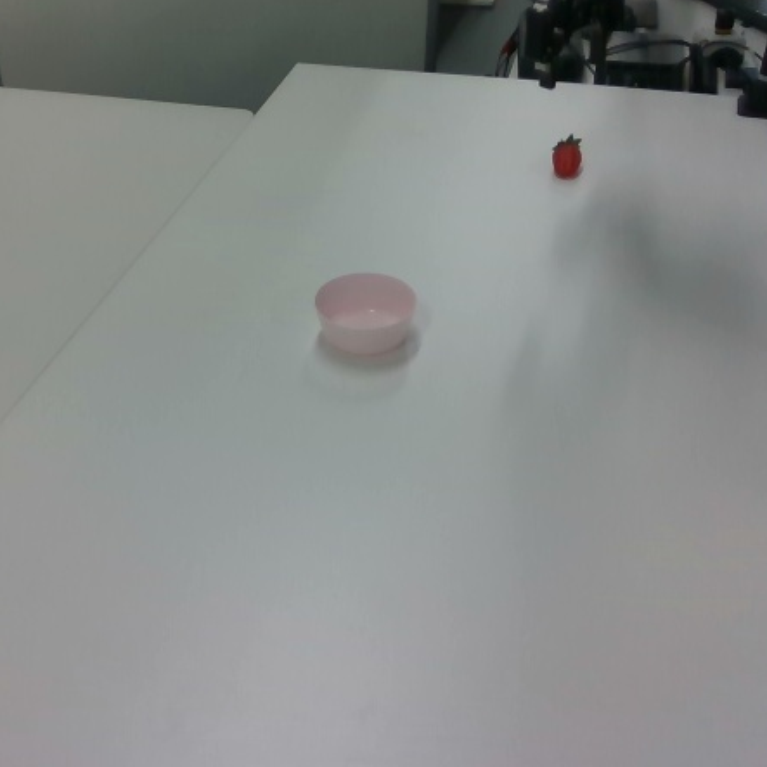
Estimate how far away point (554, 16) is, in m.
1.285
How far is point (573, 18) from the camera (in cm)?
127.2
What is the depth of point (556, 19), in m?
1.288
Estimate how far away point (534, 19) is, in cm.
126.6
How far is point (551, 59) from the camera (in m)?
1.291
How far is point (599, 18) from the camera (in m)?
1.298
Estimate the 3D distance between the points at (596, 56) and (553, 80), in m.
0.089
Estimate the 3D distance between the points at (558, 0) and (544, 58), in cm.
6.7
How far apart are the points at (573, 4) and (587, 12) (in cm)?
3.1
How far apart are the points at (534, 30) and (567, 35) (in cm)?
4.3
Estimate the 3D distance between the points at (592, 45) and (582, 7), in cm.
8.3
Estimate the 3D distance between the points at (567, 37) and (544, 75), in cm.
5.2
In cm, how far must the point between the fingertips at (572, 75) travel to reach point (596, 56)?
4.4
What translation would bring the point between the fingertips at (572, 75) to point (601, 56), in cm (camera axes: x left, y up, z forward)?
-3.8, 2.5, 0.1
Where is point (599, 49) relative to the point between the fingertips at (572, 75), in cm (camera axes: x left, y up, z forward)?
-3.5, 3.3, -0.1
